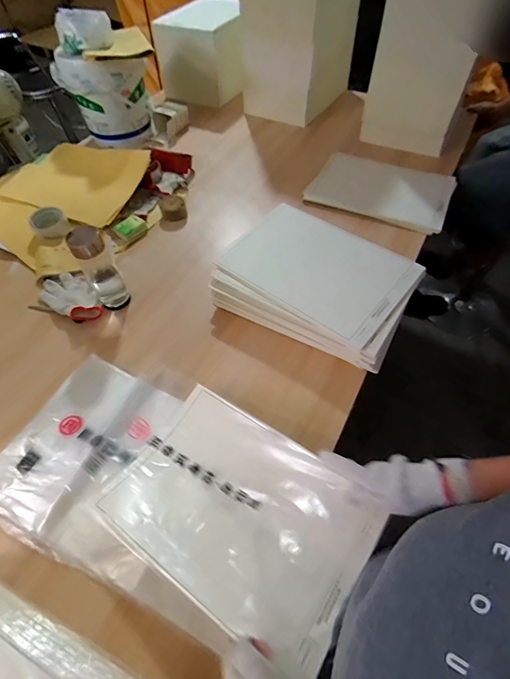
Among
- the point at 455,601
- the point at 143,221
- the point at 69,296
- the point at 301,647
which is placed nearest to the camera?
the point at 455,601

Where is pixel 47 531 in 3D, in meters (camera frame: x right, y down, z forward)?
(-0.323, 0.299, 0.556)

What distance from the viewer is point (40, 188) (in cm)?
101.4

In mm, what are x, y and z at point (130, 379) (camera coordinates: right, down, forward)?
(-247, 81, 709)

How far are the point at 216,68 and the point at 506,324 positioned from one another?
4.833ft

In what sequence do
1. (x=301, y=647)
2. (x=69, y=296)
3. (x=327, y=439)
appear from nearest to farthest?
(x=301, y=647) → (x=327, y=439) → (x=69, y=296)

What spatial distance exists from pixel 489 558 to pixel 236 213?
0.909 m

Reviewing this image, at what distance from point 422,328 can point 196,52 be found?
4.450 feet

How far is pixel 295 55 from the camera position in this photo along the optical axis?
1.045m

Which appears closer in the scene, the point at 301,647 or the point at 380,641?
the point at 380,641

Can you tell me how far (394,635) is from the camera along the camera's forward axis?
246 millimetres

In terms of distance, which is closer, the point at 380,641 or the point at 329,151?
the point at 380,641

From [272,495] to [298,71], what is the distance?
46.66 inches

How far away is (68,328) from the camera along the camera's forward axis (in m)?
0.775

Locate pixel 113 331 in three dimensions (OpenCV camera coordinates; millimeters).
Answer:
(-311, -18, 780)

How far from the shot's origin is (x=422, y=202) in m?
0.919

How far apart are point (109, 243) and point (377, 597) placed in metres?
0.925

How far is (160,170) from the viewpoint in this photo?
1.069m

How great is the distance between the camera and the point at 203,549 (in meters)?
0.488

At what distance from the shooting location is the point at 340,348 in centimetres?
66.4

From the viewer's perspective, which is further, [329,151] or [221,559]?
[329,151]

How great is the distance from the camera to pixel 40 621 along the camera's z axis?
1.588 feet

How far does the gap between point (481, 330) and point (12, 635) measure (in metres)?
1.686
